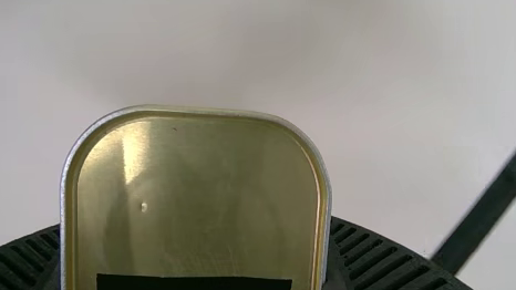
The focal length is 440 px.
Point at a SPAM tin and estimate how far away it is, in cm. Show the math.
Pixel: (198, 200)
Edge pixels: (61, 285), (321, 285)
Size in the image = 321 − 61 = 260 px
Physical size ≈ 5.5 cm
Distance = focal length × physical size ÷ size in the image = 440 × 5.5 ÷ 260 = 9.3 cm
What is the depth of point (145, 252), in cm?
9.2
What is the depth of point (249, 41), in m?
0.223
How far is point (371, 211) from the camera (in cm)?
23.6
